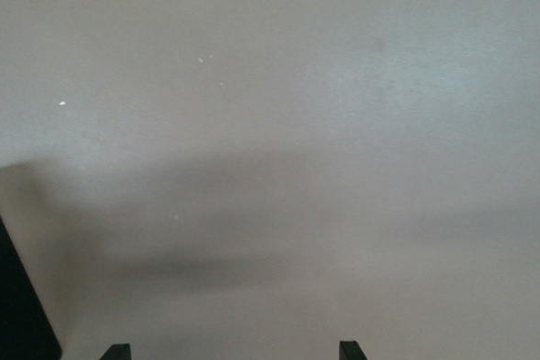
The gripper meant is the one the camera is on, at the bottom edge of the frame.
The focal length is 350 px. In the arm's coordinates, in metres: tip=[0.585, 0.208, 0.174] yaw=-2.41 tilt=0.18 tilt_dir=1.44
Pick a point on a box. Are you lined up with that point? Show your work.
Box: at (2, 302)
Spot straight below the gripper: (271, 241)
Offset right in the picture ≈ -0.251 m
Offset up in the picture ≈ -0.054 m
Picture right, in the arm's axes = (cos(yaw), sin(yaw)) = (cos(-2.41), sin(-2.41)) = (-0.744, -0.668)
Picture up, in the arm's axes = (-sin(yaw), cos(yaw)) = (0.668, -0.744)
Move = offset right × picture right + offset up × picture up = -0.251 × (-0.744, -0.668) + (-0.054) × (0.668, -0.744) = (0.151, 0.208) m
Goal = tip + move = (0.585, 0.208) + (0.151, 0.208) = (0.736, 0.416) m
Length of the move = √(0.151² + 0.208²) = 0.257 m
Lined up (within 0.02 m)? 0.257 ≥ 0.02, so no
